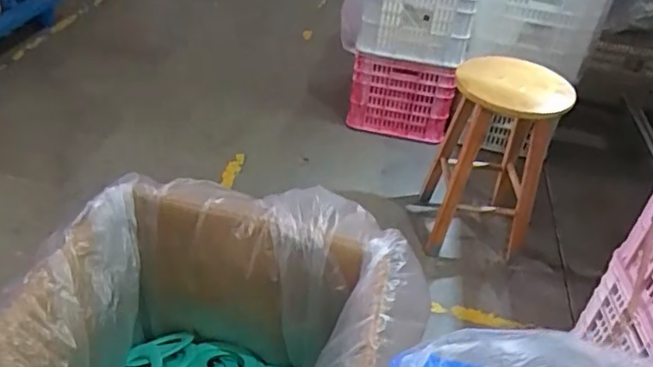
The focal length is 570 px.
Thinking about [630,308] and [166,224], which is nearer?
[166,224]

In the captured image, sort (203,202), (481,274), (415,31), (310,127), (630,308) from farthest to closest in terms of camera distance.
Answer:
(310,127), (415,31), (481,274), (630,308), (203,202)

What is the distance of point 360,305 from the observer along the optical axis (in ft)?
2.157

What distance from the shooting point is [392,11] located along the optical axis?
66.56 inches

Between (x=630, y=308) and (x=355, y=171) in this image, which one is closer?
(x=630, y=308)

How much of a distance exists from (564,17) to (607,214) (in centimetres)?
59.2

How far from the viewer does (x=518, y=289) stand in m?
1.567

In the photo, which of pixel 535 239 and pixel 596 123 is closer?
pixel 535 239

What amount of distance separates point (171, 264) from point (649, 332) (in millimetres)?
880

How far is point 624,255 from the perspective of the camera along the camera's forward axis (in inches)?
46.14

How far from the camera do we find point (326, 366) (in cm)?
61.2

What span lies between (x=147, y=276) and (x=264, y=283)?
17.7 cm

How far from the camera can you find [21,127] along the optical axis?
67.50 inches

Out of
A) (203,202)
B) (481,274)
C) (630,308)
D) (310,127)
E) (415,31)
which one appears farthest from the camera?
(310,127)

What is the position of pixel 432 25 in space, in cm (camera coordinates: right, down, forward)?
(31.6, -47.0, 169.5)

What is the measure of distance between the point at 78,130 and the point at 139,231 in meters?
1.057

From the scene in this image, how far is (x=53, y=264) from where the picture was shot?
639 millimetres

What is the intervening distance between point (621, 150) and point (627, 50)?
419 millimetres

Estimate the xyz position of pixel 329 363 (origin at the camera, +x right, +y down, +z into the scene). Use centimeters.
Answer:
(0.3, 19.3, 61.4)

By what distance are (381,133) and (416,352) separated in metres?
1.515

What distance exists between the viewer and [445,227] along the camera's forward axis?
4.987 ft

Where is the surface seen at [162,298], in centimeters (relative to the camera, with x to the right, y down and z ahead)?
(-24.1, 16.9, 83.6)

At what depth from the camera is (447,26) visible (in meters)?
1.677
